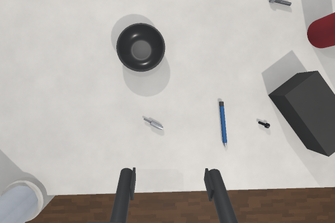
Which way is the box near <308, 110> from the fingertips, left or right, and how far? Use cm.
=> right: 29.7 cm
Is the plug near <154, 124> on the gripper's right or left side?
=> left
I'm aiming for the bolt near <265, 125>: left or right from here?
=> right
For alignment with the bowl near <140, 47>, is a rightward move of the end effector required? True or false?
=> false
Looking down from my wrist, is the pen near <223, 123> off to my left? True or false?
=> false
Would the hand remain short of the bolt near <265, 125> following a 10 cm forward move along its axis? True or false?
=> true
